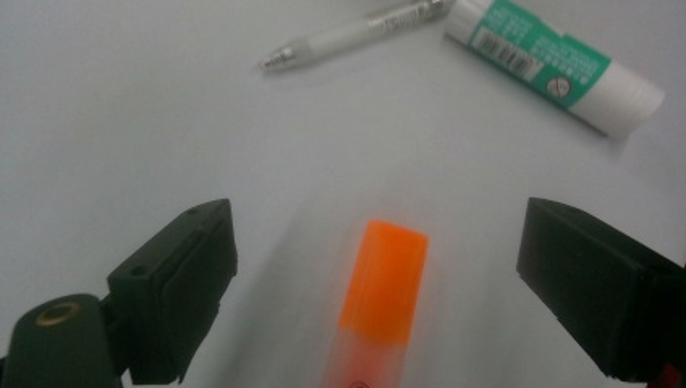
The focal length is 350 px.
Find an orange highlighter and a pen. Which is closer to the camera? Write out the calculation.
Orange highlighter: pixel (374, 322), depth ~ 11.6 cm
Pen: pixel (384, 21), depth ~ 17.0 cm
Compare the depths: 11.6 < 17.0
Answer: orange highlighter
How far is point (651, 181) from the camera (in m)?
0.163
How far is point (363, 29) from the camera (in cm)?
16.8
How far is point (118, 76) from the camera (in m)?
0.154
